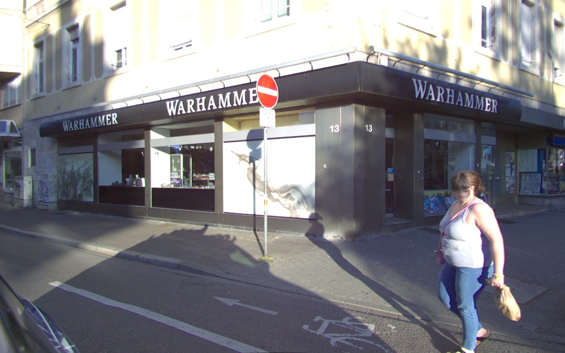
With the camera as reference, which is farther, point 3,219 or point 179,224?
point 3,219

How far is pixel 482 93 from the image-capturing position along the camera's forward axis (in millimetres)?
7578

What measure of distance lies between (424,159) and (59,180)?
14249mm

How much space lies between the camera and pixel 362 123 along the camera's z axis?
6.31m

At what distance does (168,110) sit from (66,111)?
522 centimetres

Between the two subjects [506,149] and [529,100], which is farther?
[506,149]

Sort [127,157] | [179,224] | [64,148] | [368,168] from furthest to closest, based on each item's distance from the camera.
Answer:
1. [127,157]
2. [64,148]
3. [179,224]
4. [368,168]

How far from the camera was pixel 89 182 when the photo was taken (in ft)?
38.0

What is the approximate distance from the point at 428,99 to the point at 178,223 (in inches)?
299

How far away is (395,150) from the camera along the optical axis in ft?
25.0

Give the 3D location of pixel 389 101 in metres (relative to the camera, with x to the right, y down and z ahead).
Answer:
(2.59, -1.65, 6.79)

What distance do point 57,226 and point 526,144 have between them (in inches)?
673

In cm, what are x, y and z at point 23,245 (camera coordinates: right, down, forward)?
(-608, 162, 700)

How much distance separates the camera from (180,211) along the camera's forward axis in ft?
29.1

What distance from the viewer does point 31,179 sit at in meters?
14.1

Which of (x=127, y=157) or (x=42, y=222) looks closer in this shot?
(x=42, y=222)

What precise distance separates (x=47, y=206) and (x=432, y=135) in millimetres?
15023

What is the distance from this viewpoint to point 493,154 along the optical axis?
8.99 metres

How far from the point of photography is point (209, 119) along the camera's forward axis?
27.6ft

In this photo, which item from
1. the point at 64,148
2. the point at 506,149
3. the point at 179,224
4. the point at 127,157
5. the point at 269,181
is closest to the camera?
the point at 269,181

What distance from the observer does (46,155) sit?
13382 mm

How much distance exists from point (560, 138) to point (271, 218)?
11529mm

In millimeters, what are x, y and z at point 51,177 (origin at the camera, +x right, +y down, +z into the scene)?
(-9835, 94, 12721)
